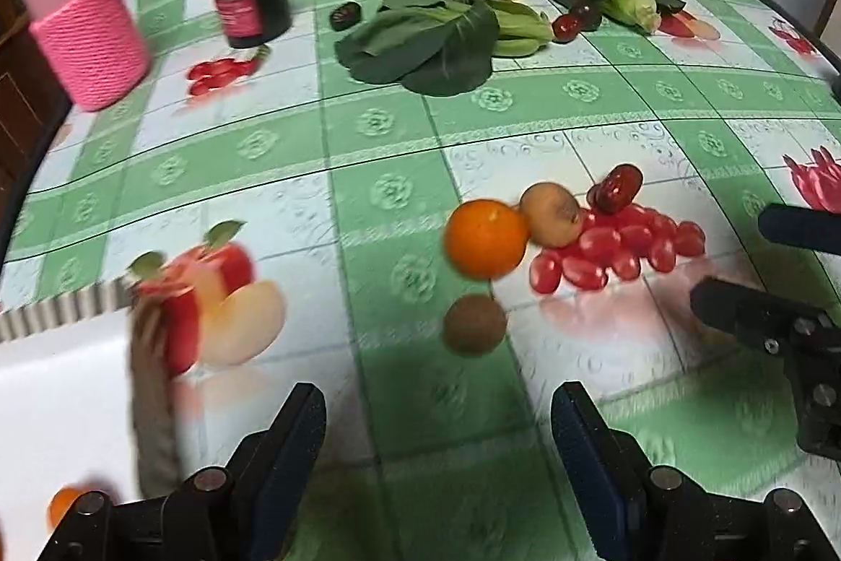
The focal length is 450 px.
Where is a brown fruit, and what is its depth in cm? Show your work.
Position in the image: (551, 214)
Edges: (540, 182), (566, 246)
Size in pixels = √((566 − 540)² + (246 − 182)²) = 69 px
Actual size ≈ 2.8 cm
Depth = focal length × actual size ÷ size in pixels = 450 × 2.8 ÷ 69 = 18.3 cm
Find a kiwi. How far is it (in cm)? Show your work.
Position in the image: (474, 323)
Edges: (442, 325), (507, 325)
Size in pixels = 507 − 442 = 65 px
Actual size ≈ 2.3 cm
Depth = focal length × actual size ÷ size in pixels = 450 × 2.3 ÷ 65 = 15.9 cm
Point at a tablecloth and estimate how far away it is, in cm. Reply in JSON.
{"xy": [388, 149], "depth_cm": 22.1}
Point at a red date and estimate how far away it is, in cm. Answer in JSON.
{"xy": [616, 188], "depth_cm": 18.6}
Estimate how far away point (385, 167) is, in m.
0.214
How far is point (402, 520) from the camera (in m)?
0.136
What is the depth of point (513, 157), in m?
0.217
